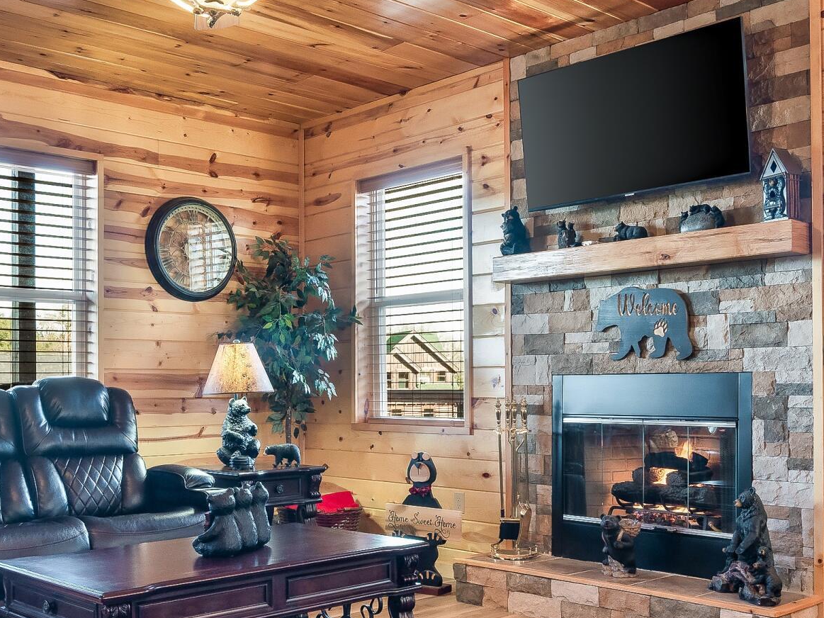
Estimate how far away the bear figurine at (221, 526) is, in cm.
333.0
